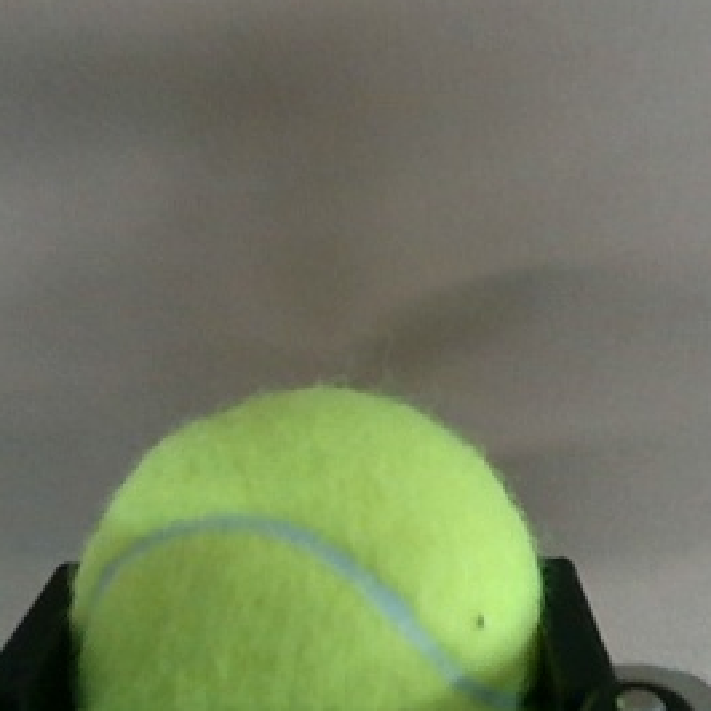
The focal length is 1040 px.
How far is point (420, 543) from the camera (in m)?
0.125
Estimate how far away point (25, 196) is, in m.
0.172
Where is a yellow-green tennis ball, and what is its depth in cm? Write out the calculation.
Position in the image: (308, 594)
Endpoints: (76, 625), (538, 625)
Size in pixels = 538 - 76 = 462 px
True size ~ 5.8 cm
Distance = focal length * true size / size in pixels = 1040 * 5.8 / 462 = 13.1 cm
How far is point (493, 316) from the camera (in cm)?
18.0
